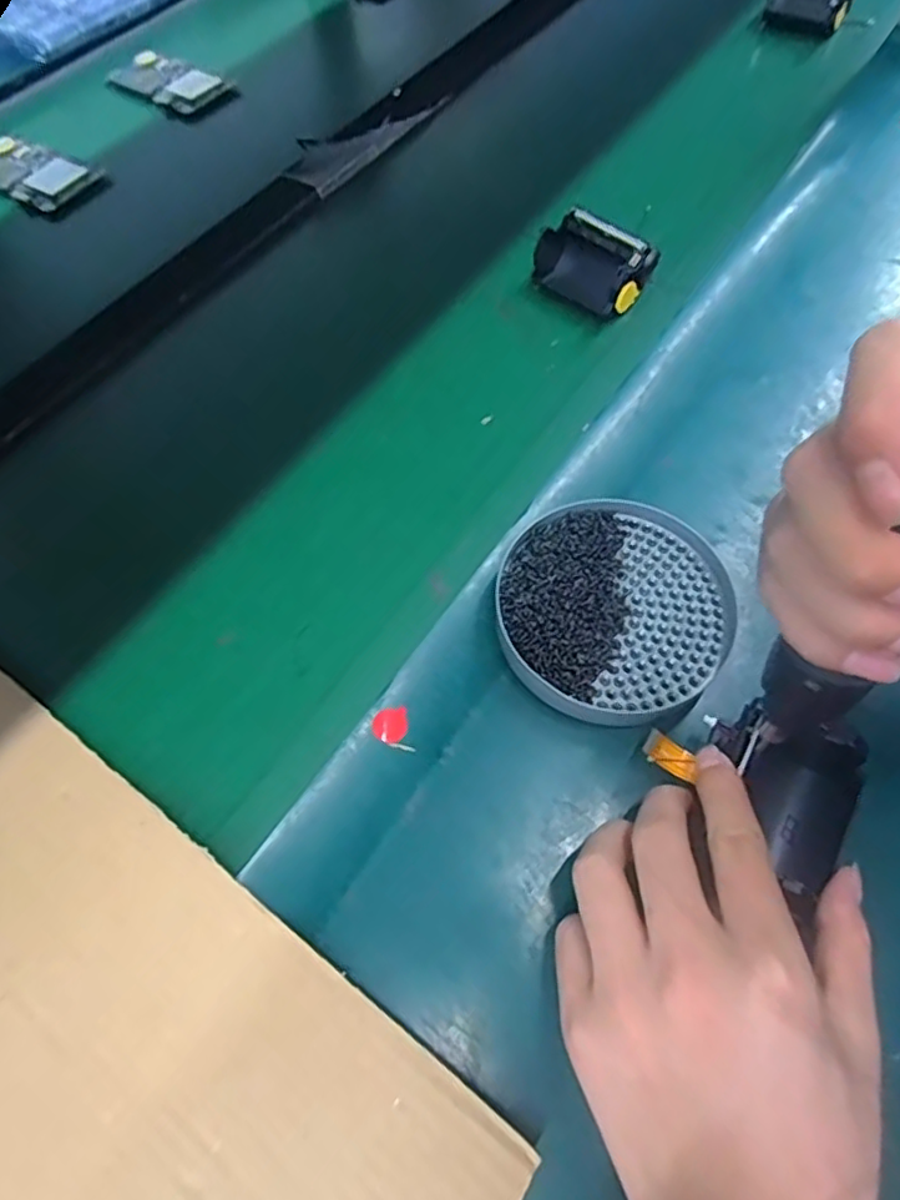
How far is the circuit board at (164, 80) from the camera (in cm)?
64.2
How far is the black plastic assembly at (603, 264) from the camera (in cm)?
46.4
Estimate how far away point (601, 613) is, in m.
0.333
